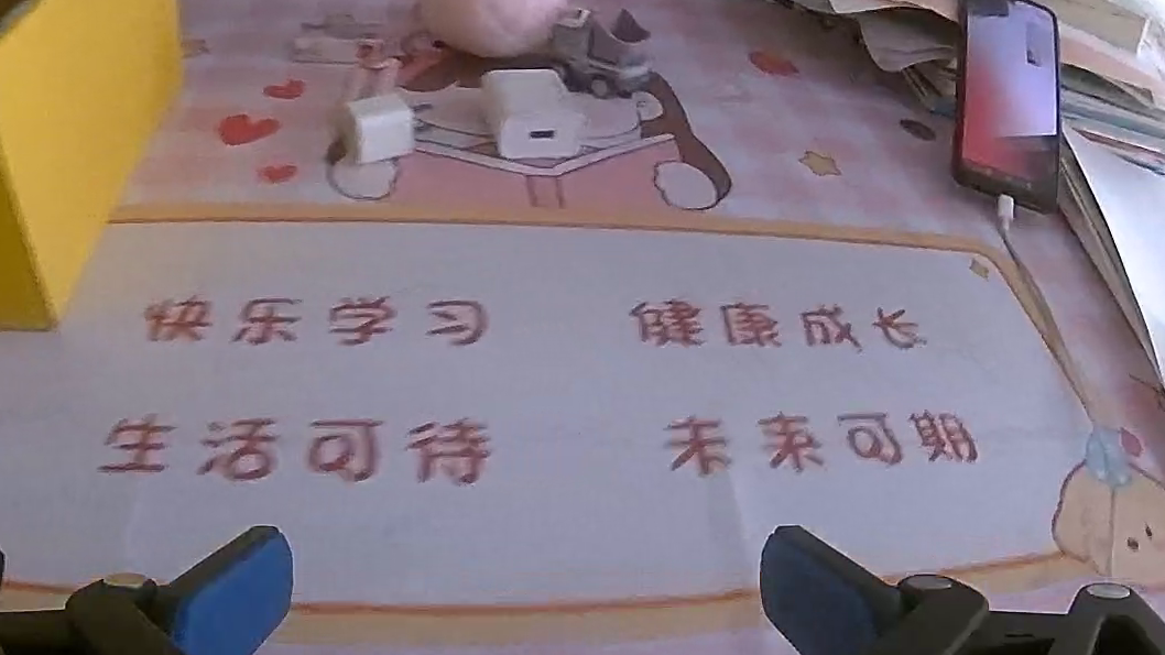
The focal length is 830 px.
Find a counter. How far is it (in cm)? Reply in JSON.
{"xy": [550, 380], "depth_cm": 30.4}
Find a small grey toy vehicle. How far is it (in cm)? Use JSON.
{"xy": [605, 50], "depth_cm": 45.7}
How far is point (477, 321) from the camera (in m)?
0.323
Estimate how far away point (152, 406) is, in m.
0.275
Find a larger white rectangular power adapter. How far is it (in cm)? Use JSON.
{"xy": [533, 113], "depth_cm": 40.0}
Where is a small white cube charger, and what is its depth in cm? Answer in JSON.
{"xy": [379, 127], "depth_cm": 38.3}
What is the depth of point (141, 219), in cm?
35.1
